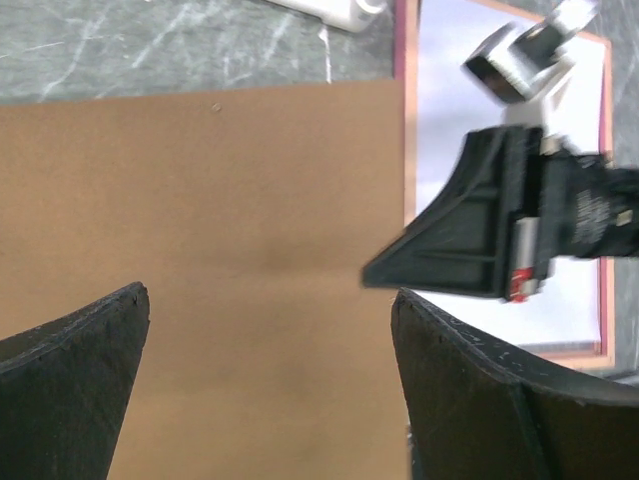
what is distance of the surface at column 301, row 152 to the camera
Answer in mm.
270 mm

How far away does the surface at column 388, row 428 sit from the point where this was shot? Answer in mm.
308 mm

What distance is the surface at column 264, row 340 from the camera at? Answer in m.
0.299 m

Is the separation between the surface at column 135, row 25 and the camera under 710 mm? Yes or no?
Yes

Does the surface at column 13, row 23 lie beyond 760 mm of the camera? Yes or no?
No

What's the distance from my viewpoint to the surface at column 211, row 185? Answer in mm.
278 mm

